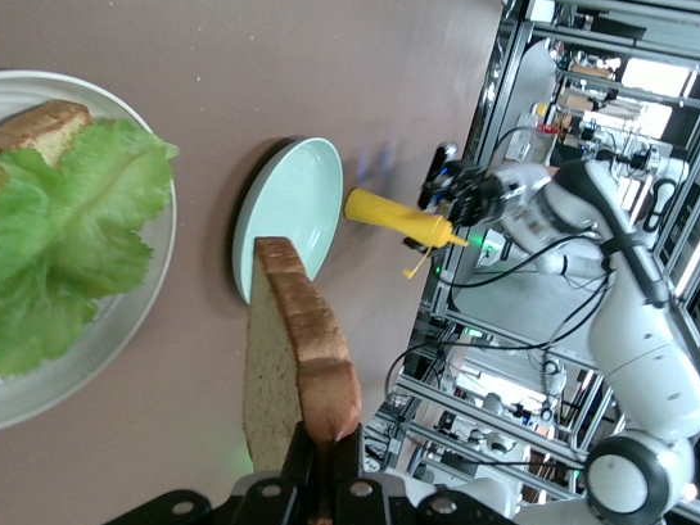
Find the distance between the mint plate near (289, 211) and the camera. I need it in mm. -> From where the picture was taken, the mint plate near (289, 211) is about 560 mm away.
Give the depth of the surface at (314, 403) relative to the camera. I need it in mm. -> Seen from the camera, the surface at (314, 403) lies at a depth of 139 mm.
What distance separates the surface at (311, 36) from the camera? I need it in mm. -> Along the camera's viewing axis, the surface at (311, 36) is 496 mm out.
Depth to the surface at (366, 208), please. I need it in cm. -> The camera is separated from the surface at (366, 208) by 70.6 cm.
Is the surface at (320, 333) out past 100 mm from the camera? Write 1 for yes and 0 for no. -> 1
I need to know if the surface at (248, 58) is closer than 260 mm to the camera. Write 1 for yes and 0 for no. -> 0
